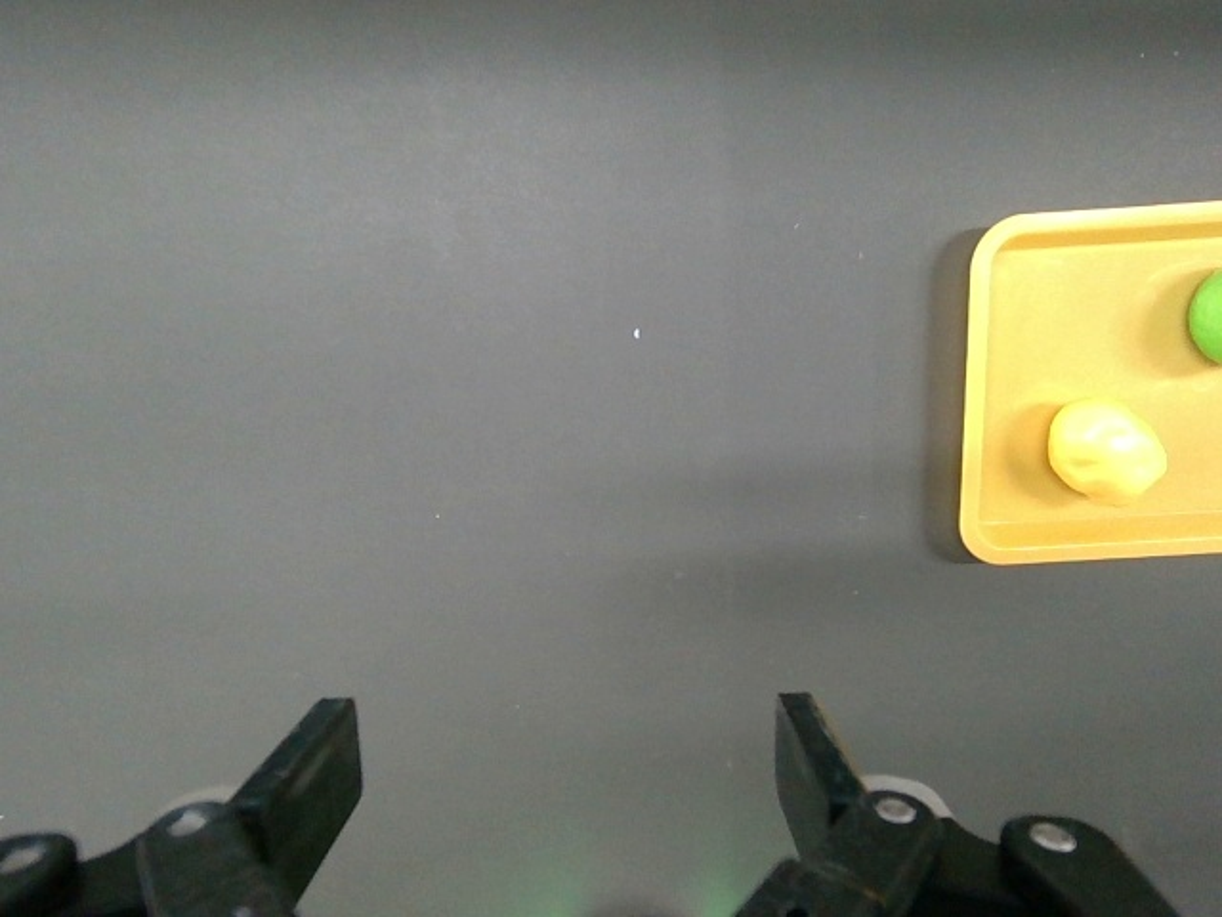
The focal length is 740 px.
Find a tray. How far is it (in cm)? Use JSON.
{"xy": [1079, 295], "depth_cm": 55.5}
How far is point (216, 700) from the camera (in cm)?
64.8
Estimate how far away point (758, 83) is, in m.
0.529
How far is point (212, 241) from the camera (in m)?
0.561
